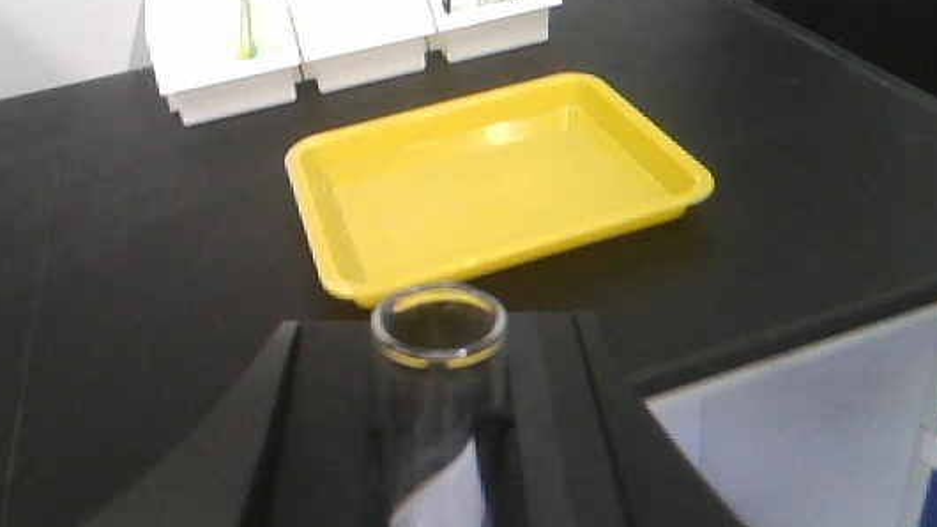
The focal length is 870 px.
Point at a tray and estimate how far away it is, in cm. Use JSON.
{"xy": [497, 179], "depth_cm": 81.4}
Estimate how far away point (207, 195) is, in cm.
85.5
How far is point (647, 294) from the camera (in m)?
0.65
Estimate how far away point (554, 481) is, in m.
0.09
